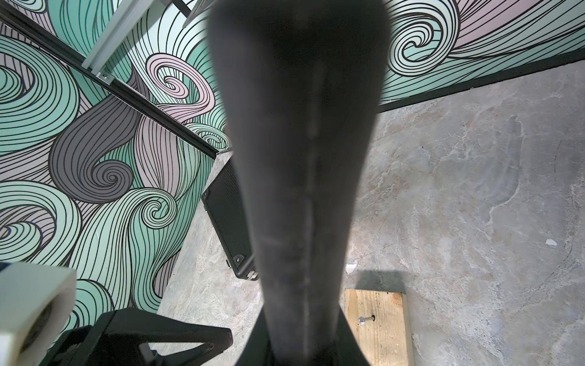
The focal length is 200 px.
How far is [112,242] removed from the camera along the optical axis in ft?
1.896

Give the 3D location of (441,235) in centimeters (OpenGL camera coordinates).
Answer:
(21.1, -7.4, -30.3)

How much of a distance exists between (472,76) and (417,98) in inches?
3.68

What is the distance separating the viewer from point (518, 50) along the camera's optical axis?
345 mm

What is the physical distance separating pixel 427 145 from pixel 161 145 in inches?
30.35

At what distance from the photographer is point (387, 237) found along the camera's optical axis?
0.339m

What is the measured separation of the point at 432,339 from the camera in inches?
10.29

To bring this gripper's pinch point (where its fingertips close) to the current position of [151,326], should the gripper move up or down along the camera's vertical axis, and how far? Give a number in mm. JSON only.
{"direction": "down", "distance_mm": 49}

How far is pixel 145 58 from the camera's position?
0.513 m

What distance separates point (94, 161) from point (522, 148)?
3.015ft

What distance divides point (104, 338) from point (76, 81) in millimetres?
698

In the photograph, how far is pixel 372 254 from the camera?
33.9 cm

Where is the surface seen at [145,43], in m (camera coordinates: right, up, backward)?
(-0.357, 0.300, -0.479)

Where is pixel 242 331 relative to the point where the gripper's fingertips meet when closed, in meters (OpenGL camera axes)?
(-0.110, -0.224, -0.306)

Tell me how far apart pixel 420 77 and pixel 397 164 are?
0.601 feet

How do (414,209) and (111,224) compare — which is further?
(111,224)

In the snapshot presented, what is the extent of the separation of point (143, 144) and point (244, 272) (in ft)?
1.770

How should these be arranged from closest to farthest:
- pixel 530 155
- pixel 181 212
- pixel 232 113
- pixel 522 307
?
pixel 232 113 < pixel 522 307 < pixel 530 155 < pixel 181 212

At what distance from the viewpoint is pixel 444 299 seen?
0.271 meters

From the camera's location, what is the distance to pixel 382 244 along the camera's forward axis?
33.7cm

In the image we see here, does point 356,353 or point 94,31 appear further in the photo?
point 94,31

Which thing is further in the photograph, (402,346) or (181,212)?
(181,212)

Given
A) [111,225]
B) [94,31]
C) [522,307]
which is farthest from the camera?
[111,225]

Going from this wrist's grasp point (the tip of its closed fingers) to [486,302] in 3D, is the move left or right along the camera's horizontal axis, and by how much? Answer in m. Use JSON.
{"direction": "right", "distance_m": 0.229}

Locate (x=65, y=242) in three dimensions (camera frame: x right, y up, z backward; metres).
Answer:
(-0.576, -0.142, -0.509)

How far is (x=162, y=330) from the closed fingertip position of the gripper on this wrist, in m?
0.128

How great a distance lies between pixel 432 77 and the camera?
0.413 meters
